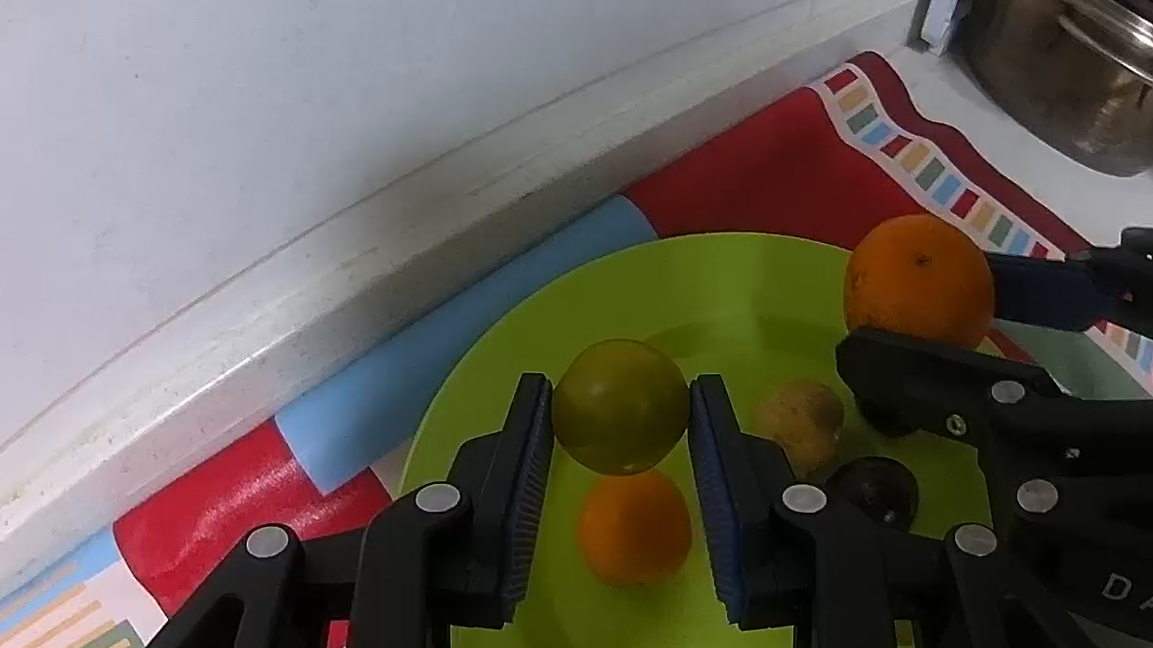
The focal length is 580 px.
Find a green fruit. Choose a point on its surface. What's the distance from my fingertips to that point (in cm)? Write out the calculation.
Where the fingertips would meet: pixel (619, 394), depth ~ 13.1 cm
Green fruit: pixel (624, 397), depth ~ 10.7 cm
Ahead = object depth - fingertip depth = 10.7 - 13.1 = -2.4 cm
Right of the fingertips ~ 0.1 cm
Down from the fingertips ~ -0.6 cm
Distance = sqrt(ahead**2 + right**2 + down**2) = sqrt((-2.4)**2 + 0.1**2 + (-0.6)**2) = 2.5 cm
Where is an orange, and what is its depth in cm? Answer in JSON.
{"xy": [916, 278], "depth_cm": 12.1}
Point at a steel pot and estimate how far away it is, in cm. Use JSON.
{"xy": [1077, 67], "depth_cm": 25.6}
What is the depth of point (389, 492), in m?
0.163
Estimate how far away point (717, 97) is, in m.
0.242
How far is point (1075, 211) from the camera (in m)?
0.263
